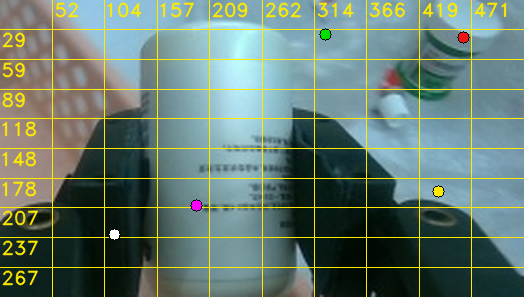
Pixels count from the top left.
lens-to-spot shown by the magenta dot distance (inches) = 3.1
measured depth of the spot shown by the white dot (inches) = 2.7
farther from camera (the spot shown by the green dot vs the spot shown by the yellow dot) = spot shown by the green dot
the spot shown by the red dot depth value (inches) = 11.6
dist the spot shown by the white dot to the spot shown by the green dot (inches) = 11.8
